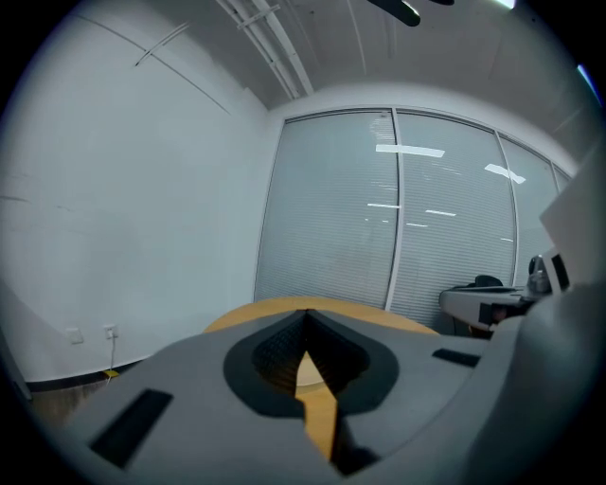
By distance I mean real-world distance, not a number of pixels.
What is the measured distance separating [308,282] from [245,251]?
1.843 feet

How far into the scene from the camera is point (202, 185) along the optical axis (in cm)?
79.3

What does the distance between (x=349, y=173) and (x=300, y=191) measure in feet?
1.28

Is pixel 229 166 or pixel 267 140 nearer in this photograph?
pixel 229 166

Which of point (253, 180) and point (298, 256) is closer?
point (298, 256)

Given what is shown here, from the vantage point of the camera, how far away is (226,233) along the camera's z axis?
1007 millimetres

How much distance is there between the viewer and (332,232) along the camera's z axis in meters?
0.96

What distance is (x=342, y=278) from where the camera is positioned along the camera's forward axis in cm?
91.8

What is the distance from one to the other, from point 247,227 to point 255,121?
1057 mm

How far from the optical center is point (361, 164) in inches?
36.47

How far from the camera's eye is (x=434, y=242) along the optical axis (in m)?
0.73

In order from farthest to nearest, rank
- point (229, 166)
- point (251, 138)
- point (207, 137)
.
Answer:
point (251, 138)
point (229, 166)
point (207, 137)

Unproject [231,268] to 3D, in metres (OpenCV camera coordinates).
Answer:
(-0.569, 0.213, 1.041)

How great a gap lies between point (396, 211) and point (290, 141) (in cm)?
105.8

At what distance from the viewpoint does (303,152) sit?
1081mm

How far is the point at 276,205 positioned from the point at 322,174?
0.43m

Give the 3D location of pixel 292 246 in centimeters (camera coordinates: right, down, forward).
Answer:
(-8.8, 3.9, 105.1)

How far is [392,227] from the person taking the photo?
836 millimetres

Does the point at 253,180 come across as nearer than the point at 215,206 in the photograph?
No

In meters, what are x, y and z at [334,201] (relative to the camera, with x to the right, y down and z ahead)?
(0.216, -0.284, 0.973)

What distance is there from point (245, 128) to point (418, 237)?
5.286 feet

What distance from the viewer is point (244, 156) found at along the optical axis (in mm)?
1084

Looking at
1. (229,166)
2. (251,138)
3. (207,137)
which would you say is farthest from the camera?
(251,138)
